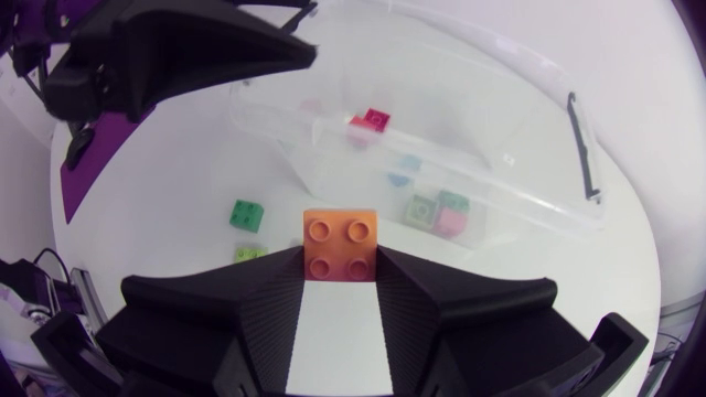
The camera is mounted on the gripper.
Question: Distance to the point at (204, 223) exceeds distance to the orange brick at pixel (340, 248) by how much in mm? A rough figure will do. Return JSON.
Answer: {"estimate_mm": 188}

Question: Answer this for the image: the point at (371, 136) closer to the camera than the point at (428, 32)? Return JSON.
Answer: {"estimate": true}

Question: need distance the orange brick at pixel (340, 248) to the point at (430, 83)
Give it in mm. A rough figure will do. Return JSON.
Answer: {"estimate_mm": 240}

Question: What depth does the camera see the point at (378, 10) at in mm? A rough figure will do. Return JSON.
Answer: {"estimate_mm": 209}

